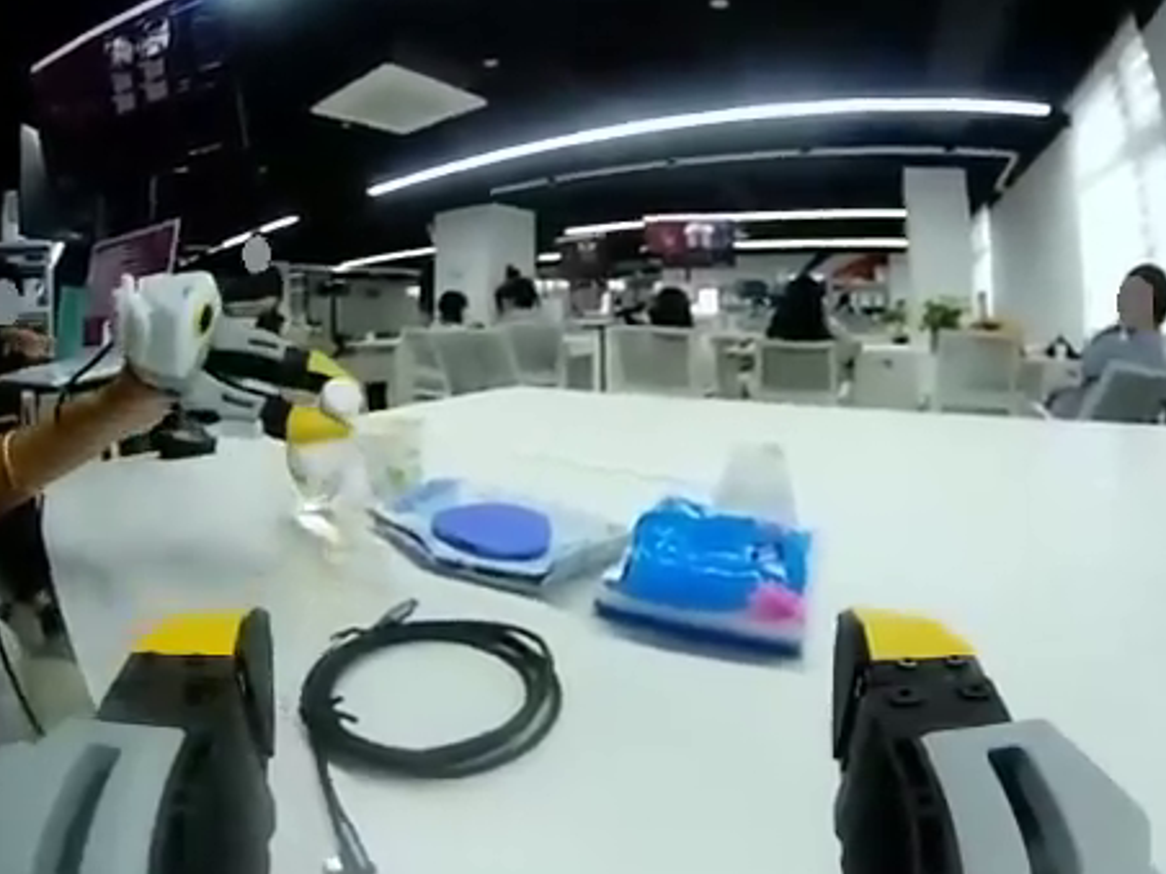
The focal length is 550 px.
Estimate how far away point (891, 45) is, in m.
2.86
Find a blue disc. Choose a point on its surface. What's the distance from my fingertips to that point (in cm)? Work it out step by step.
Where the fingertips would meet: pixel (587, 597), depth ≈ 12.8 cm
Blue disc: pixel (496, 532), depth ≈ 43.3 cm
Ahead = object depth - fingertip depth = 43.3 - 12.8 = 30.5 cm
Right of the fingertips ≈ -4.8 cm
Down from the fingertips ≈ 7.3 cm
Total distance = √(ahead² + right² + down²) = √(30.5² + (-4.8)² + 7.3²) = 31.7 cm
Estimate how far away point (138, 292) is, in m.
0.29
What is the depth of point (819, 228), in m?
4.85
